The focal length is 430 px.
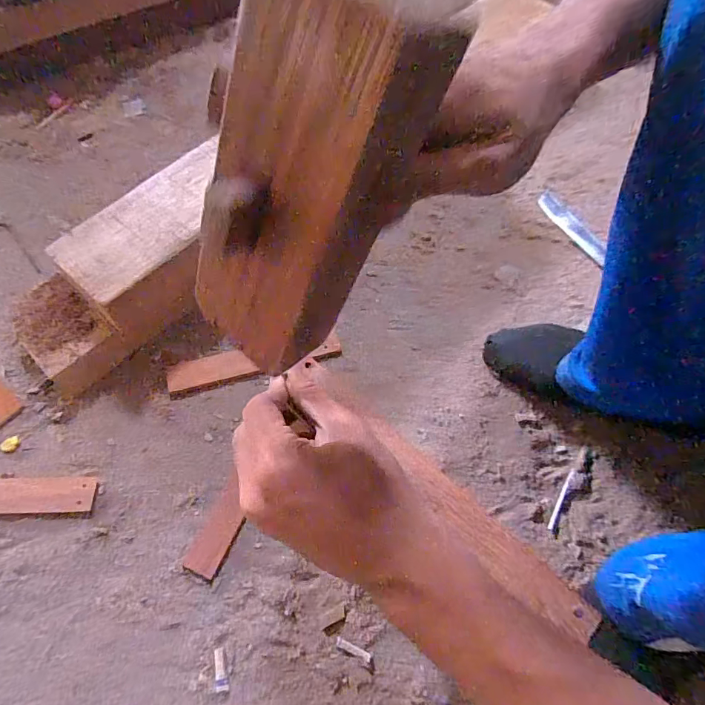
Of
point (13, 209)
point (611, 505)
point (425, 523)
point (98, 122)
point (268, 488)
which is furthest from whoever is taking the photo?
point (98, 122)

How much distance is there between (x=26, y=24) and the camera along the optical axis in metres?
0.707

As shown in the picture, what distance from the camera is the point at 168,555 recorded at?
0.421 metres

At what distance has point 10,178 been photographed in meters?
0.667

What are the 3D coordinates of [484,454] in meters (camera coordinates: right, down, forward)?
(0.147, 0.119, 0.508)

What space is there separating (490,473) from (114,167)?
2.452ft

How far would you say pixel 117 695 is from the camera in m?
0.364

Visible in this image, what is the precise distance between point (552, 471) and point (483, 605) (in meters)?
0.344

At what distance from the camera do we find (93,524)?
1.387 feet

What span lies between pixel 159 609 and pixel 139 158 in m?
0.689

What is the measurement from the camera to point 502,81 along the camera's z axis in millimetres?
217

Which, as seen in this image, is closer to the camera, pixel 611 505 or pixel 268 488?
pixel 268 488

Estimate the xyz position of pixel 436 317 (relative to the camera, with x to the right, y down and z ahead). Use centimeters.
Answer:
(10.8, -4.4, 59.5)

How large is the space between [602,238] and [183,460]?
661 mm

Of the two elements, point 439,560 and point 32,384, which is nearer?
point 439,560

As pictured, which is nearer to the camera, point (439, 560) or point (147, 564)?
point (439, 560)

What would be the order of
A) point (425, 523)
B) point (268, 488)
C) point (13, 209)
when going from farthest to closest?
point (13, 209), point (425, 523), point (268, 488)

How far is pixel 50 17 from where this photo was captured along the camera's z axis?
717 millimetres

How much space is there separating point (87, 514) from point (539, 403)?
0.529 metres

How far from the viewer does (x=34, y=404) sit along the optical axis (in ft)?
1.597

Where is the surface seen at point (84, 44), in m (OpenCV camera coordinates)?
(-0.497, -0.568, 0.771)

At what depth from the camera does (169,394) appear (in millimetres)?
503

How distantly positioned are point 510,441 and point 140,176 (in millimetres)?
696
